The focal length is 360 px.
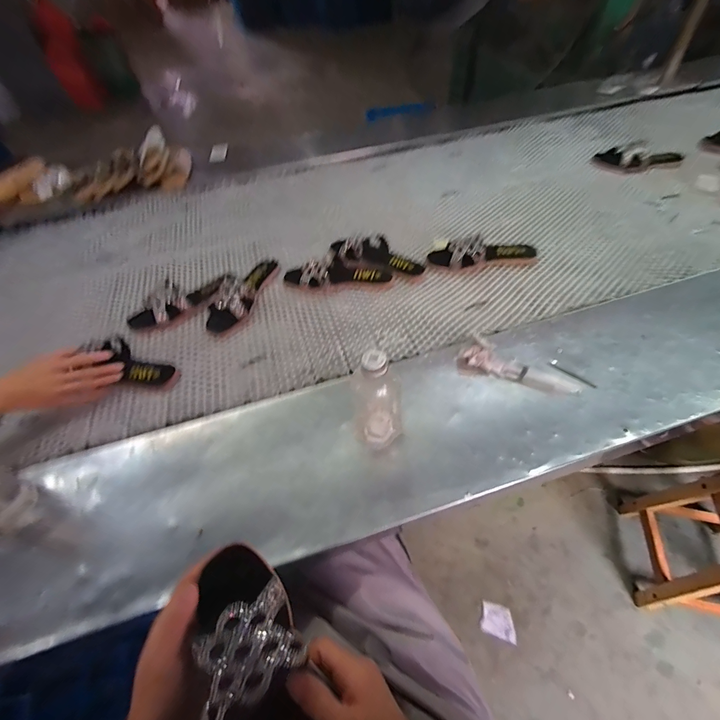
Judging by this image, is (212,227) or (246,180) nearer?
(212,227)

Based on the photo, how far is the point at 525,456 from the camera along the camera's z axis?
514mm

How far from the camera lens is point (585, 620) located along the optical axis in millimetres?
978

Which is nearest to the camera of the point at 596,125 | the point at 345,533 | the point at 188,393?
the point at 345,533

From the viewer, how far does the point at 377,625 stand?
45.5cm

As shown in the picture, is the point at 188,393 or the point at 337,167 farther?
the point at 337,167

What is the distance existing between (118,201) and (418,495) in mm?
1212

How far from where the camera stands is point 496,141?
117.1cm

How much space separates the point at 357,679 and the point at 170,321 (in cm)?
71.1

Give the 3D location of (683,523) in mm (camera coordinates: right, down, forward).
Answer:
(1020, 515, 1103)

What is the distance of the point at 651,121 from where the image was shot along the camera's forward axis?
1173mm

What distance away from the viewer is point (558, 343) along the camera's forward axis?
62.1 cm

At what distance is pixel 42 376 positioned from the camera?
1.999 feet

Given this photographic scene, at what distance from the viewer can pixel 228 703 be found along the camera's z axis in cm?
28.6

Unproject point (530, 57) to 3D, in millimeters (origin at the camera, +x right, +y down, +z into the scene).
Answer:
(672, -1185, 1390)

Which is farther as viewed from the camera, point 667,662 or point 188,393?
point 667,662

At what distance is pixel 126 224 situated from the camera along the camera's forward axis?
1042mm

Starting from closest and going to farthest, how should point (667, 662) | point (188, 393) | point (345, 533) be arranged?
1. point (345, 533)
2. point (188, 393)
3. point (667, 662)

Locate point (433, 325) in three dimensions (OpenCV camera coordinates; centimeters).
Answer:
(14.7, -6.7, 70.6)

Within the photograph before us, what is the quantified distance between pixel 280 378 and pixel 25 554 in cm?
41.7

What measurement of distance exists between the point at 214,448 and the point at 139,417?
17.5 centimetres

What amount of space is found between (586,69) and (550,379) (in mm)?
1481

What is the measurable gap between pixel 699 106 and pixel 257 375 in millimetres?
1726
